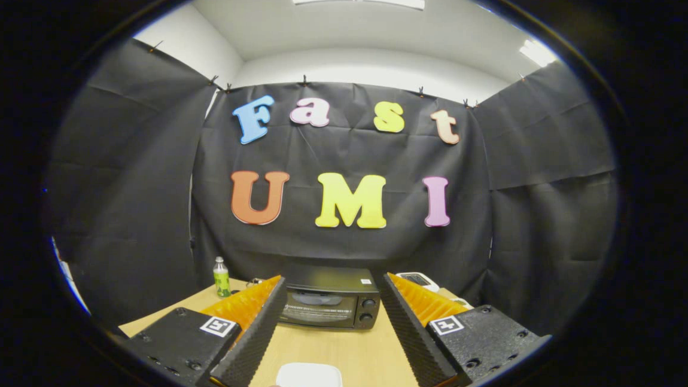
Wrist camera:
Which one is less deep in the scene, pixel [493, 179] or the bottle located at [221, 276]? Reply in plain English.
The bottle located at [221, 276].

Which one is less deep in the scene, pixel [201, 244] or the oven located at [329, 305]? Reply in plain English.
The oven located at [329, 305].

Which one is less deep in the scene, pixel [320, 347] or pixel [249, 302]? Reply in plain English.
Pixel [249, 302].

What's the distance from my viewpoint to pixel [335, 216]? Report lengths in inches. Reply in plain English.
Close to 36.8 in.

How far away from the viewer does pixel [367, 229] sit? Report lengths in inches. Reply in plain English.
It's about 36.3 in away.

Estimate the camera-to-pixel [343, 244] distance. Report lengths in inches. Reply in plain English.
34.9 in from the camera.

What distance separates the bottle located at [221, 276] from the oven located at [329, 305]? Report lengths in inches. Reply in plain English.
The distance is about 16.7 in.

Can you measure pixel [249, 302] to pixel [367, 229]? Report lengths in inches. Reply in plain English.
About 33.8 in apart.

